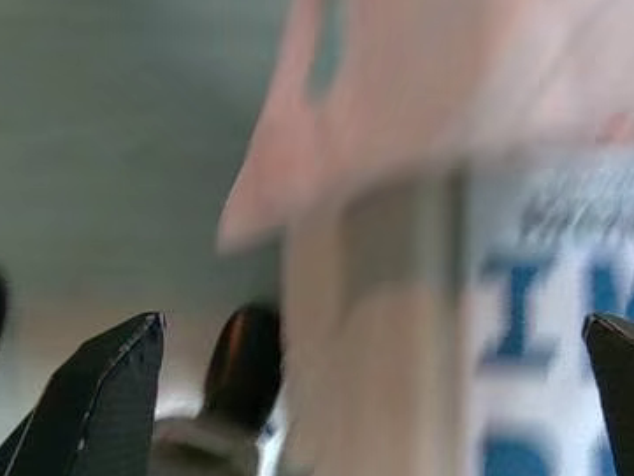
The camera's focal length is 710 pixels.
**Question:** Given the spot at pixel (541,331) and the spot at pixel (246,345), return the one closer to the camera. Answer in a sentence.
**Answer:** It looks like the spot at pixel (541,331) is nearer.

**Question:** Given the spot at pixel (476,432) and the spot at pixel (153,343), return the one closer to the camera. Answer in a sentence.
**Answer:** It looks like the spot at pixel (153,343) is nearer.

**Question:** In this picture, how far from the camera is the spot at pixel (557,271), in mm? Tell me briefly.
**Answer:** About 173 millimeters from the camera.

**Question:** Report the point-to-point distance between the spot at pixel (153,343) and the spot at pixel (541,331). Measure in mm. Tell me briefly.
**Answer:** Best guess: 105 millimeters.

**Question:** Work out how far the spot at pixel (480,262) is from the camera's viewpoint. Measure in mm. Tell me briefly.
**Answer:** About 180 millimeters from the camera.

